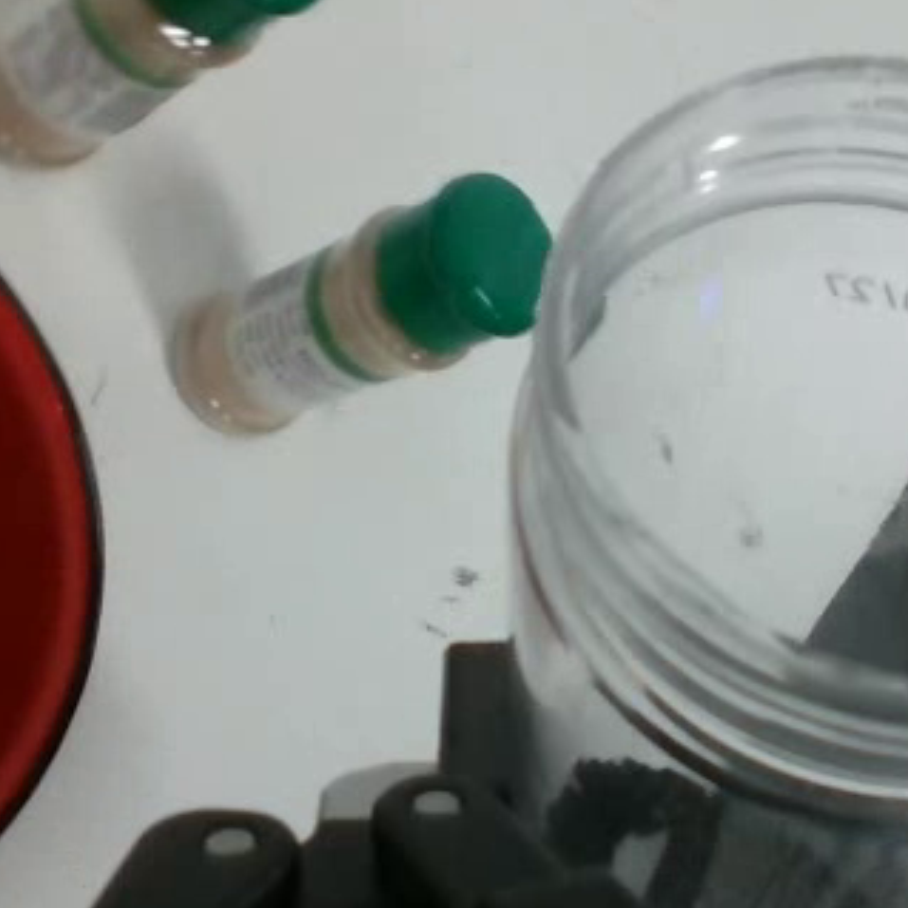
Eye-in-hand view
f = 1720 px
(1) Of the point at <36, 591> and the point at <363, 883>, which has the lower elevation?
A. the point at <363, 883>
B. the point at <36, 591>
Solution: B. the point at <36, 591>
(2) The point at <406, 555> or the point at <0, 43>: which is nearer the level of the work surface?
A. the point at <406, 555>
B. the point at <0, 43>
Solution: A. the point at <406, 555>
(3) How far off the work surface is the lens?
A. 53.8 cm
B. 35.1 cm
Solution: B. 35.1 cm
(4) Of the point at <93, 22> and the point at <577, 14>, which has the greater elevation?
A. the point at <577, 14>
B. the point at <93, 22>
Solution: B. the point at <93, 22>
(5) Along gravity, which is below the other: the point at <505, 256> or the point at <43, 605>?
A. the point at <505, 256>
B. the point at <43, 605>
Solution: B. the point at <43, 605>
